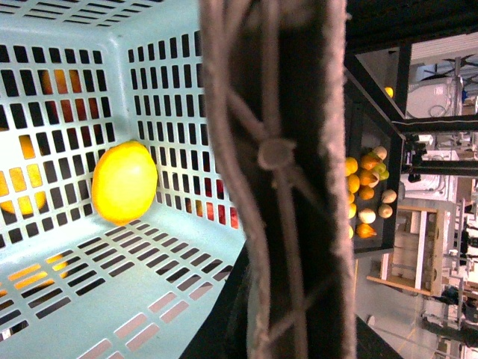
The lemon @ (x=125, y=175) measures 6.9 cm across.
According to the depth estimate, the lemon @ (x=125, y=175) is 29.6 cm from the camera.
